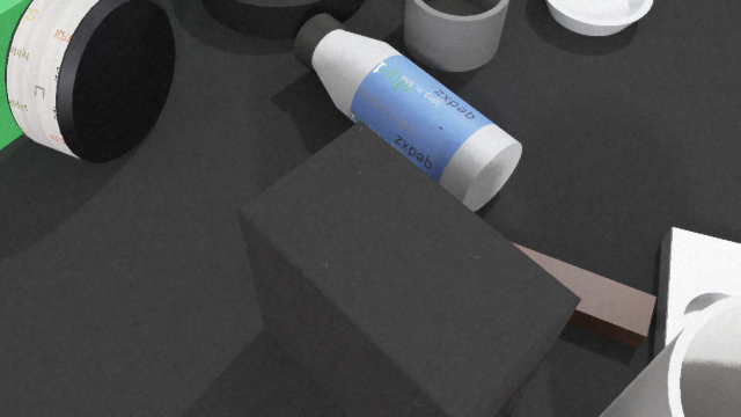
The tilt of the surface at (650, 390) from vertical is 0°.
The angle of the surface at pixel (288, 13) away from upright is 0°.
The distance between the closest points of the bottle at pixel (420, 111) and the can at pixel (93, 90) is 6.1 centimeters.
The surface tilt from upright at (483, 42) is 1°.
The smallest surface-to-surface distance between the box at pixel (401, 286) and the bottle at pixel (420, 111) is 4.4 centimeters.
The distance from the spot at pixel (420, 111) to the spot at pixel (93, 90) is 14.7 centimeters.
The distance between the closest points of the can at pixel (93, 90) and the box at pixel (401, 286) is 10.9 centimeters.
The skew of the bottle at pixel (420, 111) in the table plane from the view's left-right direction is 47°.
